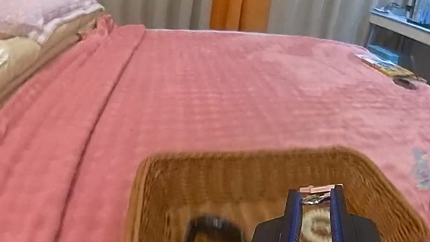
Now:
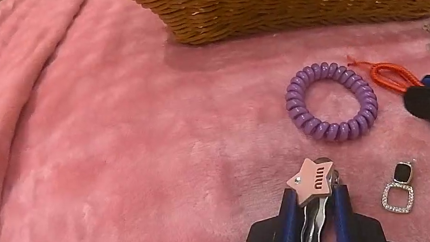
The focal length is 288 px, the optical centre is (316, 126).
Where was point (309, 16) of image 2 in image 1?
out of view
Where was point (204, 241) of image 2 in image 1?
out of view
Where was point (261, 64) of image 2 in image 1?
out of view
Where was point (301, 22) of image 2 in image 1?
out of view
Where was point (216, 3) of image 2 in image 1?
out of view
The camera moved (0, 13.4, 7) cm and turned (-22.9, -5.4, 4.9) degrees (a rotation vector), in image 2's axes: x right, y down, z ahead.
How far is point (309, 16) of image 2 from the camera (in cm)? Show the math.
Match in image 1: out of view, so can't triangulate
Depth by eye ≈ 20.0 cm
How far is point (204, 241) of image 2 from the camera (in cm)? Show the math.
Match in image 1: out of view, so can't triangulate
Depth by eye ≈ 10.4 cm
